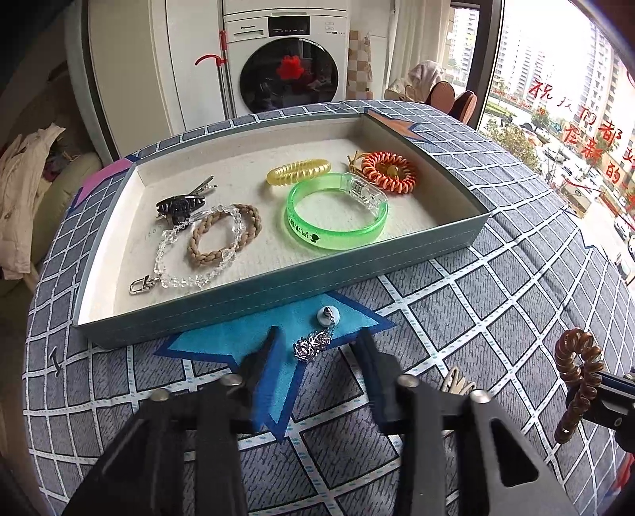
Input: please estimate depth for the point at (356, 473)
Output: 86 millimeters
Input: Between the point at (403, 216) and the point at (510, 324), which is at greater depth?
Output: the point at (403, 216)
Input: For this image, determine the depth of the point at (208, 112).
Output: 951 millimeters
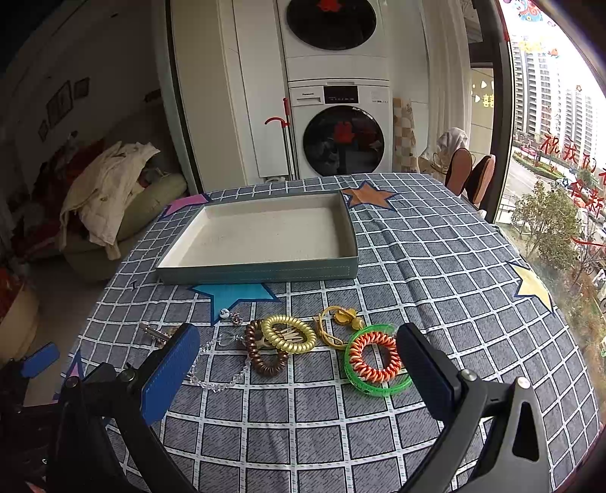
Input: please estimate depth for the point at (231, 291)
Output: 303 millimeters
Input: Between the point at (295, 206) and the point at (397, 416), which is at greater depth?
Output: the point at (295, 206)
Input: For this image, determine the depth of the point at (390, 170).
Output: 1355 millimeters
